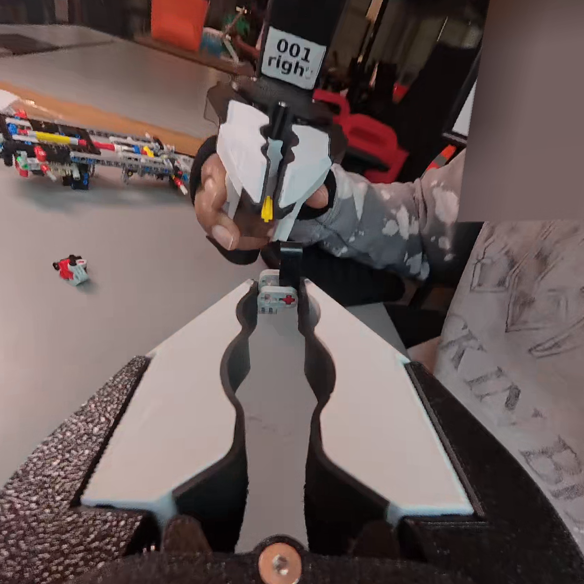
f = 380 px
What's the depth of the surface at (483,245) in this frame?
About 31.0 cm
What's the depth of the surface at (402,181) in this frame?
About 113.0 cm
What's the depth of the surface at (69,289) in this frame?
About 29.8 cm
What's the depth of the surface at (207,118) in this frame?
About 79.6 cm
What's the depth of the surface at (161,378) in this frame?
About 8.7 cm
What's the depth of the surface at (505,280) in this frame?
About 27.8 cm
